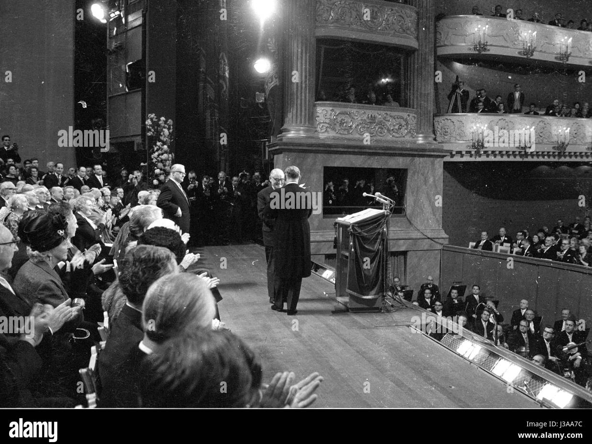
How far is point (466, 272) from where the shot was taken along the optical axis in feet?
39.4

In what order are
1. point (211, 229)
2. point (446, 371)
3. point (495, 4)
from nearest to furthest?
point (446, 371) < point (211, 229) < point (495, 4)

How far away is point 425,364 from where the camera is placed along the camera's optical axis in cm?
431

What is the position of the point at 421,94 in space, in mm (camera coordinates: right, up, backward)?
(3115, 3162, -12315)

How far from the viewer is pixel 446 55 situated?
14.0m

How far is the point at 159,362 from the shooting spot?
1.79 m

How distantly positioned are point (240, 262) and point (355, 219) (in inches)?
165

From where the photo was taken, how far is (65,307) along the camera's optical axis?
8.14 ft

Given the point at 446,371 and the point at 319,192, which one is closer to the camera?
the point at 446,371

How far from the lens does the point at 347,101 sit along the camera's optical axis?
11.9 m

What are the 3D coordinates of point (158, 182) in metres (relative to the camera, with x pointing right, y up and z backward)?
(-2.84, 0.82, -10.25)

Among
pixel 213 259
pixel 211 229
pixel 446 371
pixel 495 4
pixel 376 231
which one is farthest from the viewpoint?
pixel 495 4

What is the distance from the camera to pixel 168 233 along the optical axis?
2.77m

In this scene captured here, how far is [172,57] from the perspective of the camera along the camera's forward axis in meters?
13.0

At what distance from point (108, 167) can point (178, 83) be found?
9.46ft

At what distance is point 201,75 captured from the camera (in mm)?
13127

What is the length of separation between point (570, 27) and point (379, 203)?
24.4 feet

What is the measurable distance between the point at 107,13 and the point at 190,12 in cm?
211

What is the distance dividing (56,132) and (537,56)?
495 inches

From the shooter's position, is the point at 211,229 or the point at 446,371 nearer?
the point at 446,371

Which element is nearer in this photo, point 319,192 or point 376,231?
point 376,231

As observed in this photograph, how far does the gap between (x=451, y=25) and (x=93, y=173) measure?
1007 centimetres

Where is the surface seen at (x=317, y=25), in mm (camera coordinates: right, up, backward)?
(496, 4427, -11162)
